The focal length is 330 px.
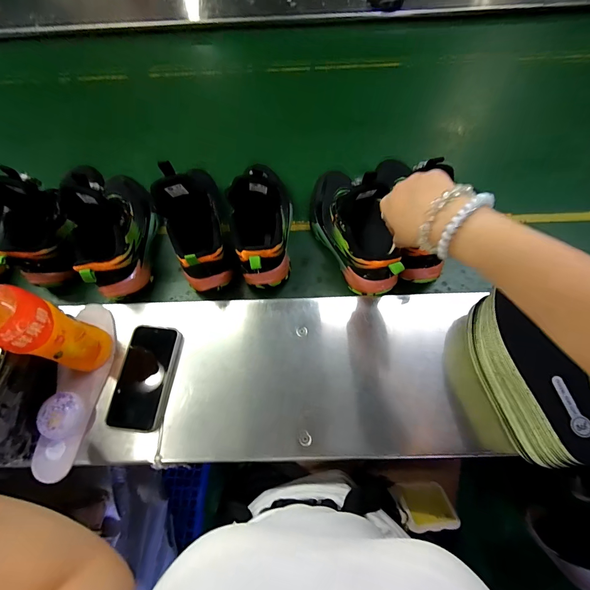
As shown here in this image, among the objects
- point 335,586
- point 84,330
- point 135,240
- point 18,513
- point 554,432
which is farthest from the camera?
point 135,240

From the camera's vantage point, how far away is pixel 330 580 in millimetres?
206

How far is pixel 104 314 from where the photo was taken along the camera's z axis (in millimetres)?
528

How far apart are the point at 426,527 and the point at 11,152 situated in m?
1.282

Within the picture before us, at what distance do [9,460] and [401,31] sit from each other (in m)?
1.158

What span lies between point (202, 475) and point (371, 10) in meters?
1.409

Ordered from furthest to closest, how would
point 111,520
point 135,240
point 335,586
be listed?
point 111,520 > point 135,240 > point 335,586

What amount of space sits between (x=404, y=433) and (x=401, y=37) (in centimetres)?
94.3

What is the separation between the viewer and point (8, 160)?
2.908 ft

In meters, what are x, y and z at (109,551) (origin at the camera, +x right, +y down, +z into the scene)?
(-0.187, 0.257, 0.327)

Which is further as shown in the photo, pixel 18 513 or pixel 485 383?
pixel 485 383

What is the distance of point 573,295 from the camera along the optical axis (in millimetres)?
255

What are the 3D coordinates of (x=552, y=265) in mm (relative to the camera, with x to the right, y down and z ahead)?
(204, -23, 257)

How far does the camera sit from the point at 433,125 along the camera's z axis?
2.934 feet

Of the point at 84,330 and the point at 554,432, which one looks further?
the point at 84,330

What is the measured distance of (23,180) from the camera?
19.39 inches

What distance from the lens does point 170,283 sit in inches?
23.25

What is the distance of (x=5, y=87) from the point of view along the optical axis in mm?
817

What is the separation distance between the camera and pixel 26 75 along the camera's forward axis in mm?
822

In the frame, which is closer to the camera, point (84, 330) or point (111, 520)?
point (84, 330)

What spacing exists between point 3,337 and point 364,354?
59.9cm

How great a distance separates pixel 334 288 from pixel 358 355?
22.8cm

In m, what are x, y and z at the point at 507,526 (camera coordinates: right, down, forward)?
(0.617, 0.674, 0.946)
